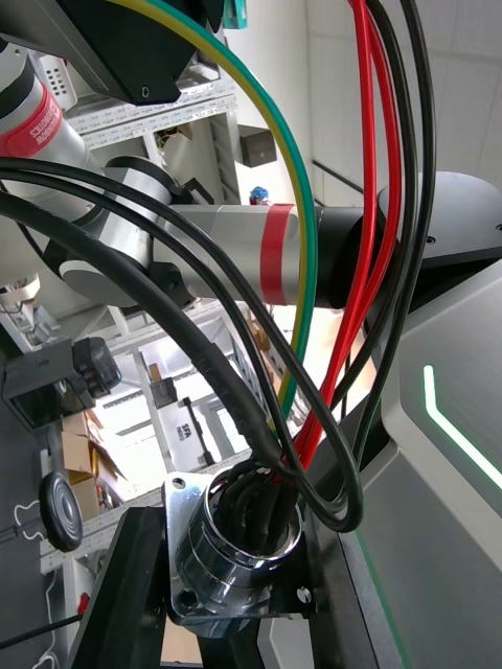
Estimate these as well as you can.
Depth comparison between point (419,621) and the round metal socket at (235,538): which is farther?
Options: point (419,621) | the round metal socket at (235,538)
point (419,621)
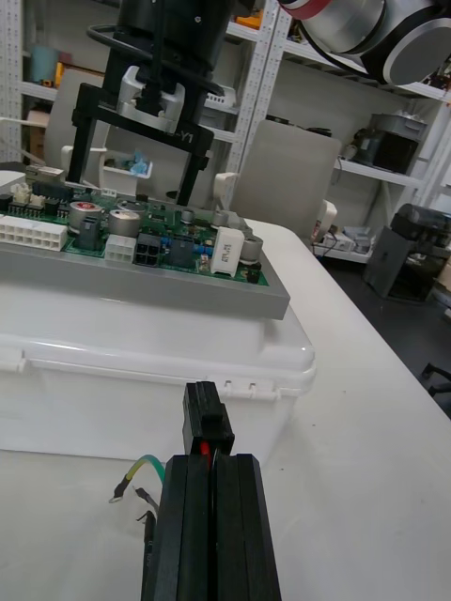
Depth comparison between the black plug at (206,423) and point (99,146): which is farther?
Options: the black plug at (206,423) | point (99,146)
point (99,146)
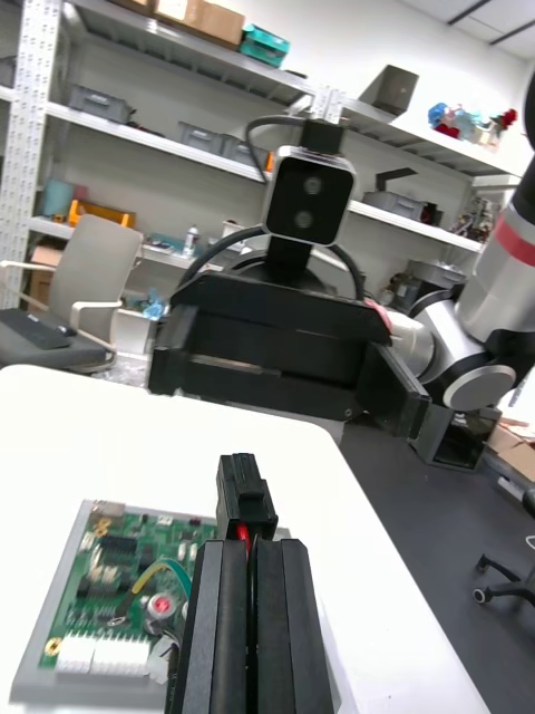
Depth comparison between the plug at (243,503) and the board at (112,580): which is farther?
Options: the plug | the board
the board
